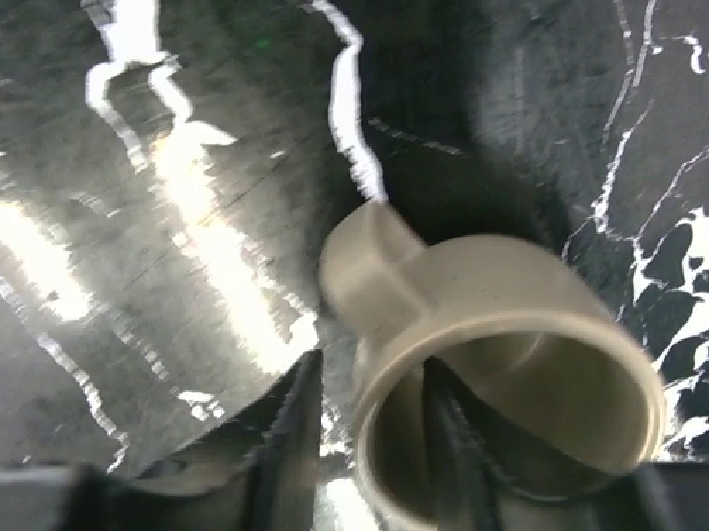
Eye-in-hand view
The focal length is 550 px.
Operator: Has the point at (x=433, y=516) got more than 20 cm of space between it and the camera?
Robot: Nope.
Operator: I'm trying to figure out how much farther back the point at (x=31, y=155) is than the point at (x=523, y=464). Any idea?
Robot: Approx. 6.2 cm.
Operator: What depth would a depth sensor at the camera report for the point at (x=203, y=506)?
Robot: Approx. 5.3 cm.
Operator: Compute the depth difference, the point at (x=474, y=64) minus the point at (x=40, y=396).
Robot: Approx. -4.5 cm.
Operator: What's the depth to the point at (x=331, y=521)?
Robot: Approx. 20.2 cm.
